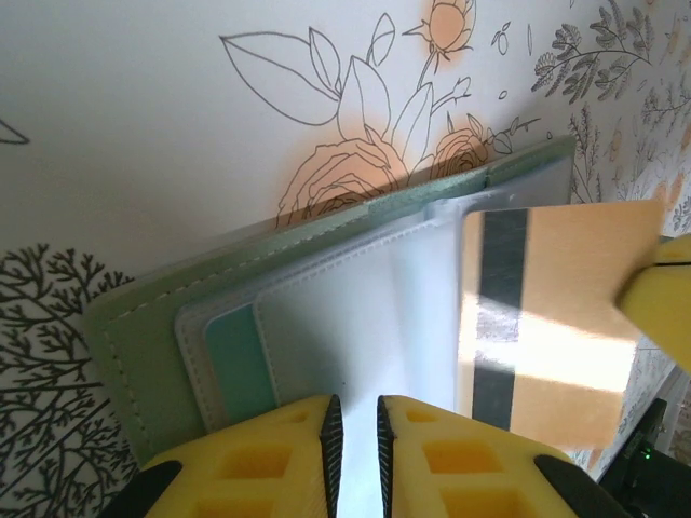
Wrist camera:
Pick the nearer of pixel (360, 168) and pixel (623, 58). -> pixel (360, 168)
dist pixel (36, 389) to pixel (360, 168) (mm)? Number only. -> 70
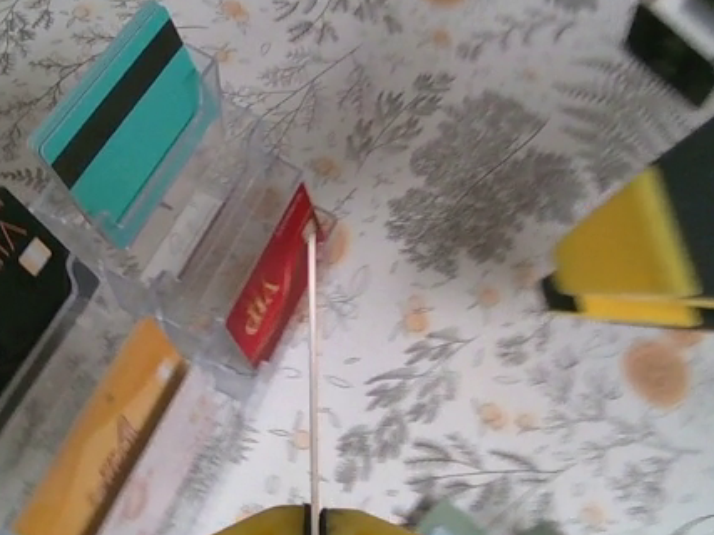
dist pixel (499, 124) to pixel (591, 71) (mm)? Number only. -> 100
